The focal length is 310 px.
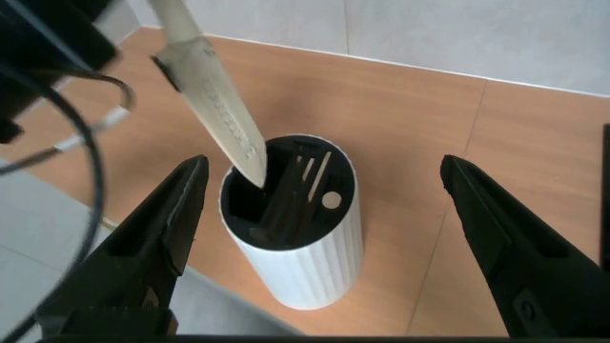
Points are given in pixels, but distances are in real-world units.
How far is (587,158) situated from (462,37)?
303 millimetres

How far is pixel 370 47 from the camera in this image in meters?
0.73

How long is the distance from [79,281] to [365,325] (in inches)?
15.83

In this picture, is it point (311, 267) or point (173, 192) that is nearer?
point (173, 192)

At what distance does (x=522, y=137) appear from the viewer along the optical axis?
0.53 meters

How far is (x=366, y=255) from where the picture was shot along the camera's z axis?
1.499 feet

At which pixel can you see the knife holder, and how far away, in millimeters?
[305,257], 303 millimeters

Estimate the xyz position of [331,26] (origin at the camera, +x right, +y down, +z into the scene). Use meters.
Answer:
(0.067, -0.339, 0.738)

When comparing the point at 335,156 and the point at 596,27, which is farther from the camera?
the point at 596,27

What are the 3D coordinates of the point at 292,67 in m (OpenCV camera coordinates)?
(-0.028, -0.258, 0.791)

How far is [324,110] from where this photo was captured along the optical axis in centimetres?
66.9

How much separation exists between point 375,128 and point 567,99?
1.157 feet

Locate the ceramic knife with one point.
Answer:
[214,100]

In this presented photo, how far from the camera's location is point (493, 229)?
91 mm

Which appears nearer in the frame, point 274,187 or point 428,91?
point 274,187

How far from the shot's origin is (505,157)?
1.683 feet

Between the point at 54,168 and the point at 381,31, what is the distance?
82.9 centimetres

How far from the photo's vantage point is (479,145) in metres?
0.54

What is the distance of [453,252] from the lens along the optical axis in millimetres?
436
